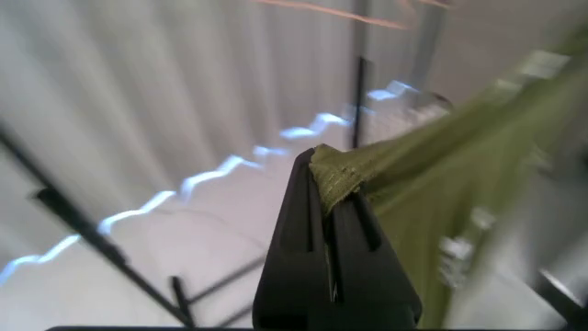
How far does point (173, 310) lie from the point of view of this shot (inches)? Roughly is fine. 37
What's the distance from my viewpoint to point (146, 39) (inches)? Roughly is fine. 41
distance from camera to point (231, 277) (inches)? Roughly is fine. 46
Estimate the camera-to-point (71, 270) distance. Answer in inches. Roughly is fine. 49
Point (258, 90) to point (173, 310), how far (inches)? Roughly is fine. 38
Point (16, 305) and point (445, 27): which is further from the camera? point (445, 27)
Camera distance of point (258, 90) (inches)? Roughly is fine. 55
